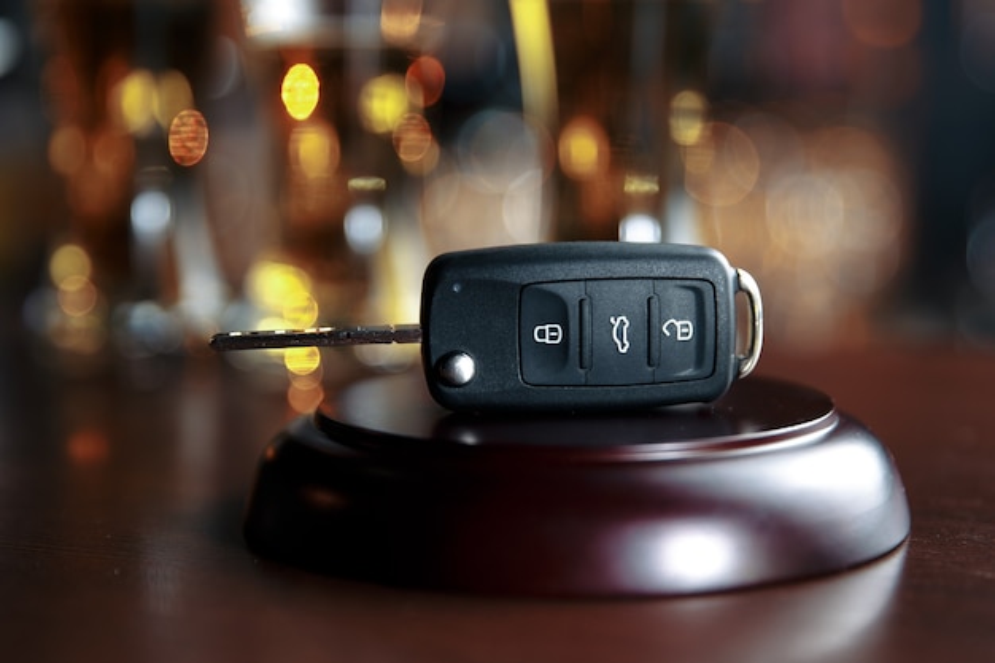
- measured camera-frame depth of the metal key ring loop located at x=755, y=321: 46.9 centimetres.
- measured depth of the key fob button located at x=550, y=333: 45.0 centimetres.
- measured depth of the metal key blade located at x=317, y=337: 46.1 centimetres.
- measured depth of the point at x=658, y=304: 45.0 centimetres.
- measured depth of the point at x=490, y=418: 45.0 centimetres.
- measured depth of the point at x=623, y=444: 41.9 centimetres.
